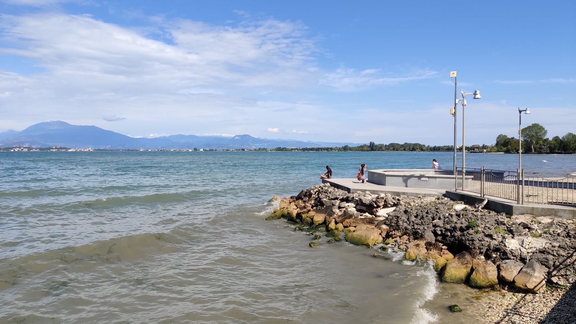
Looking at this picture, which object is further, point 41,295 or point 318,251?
point 318,251

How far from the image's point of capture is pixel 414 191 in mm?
16328

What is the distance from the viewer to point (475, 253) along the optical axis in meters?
9.62

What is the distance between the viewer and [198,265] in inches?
414

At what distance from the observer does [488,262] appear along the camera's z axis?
347 inches

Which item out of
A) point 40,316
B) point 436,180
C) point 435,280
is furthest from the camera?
point 436,180

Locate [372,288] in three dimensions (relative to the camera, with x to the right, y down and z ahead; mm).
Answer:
(2169, 3242, 8797)

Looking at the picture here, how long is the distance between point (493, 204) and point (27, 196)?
88.8 feet

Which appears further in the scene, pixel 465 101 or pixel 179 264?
pixel 465 101

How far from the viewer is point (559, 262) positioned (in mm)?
8305

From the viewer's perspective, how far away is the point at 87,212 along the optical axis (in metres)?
18.3

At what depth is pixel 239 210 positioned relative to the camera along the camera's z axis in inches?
770

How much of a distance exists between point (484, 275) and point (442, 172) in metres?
14.6

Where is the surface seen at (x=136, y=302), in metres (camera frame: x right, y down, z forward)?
(-3.57, 3.30, 8.05)

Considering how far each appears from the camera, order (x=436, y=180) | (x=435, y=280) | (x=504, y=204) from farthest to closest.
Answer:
(x=436, y=180)
(x=504, y=204)
(x=435, y=280)

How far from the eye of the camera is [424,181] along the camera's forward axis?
18.0m

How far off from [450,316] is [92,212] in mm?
17834

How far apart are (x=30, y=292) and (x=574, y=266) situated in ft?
43.4

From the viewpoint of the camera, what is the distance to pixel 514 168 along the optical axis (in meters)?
48.1

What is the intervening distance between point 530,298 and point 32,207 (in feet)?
73.9

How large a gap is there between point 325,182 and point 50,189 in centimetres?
2059

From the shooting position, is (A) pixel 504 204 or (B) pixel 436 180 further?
(B) pixel 436 180

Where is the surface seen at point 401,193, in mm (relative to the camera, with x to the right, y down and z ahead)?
(5365, 1471, 16172)
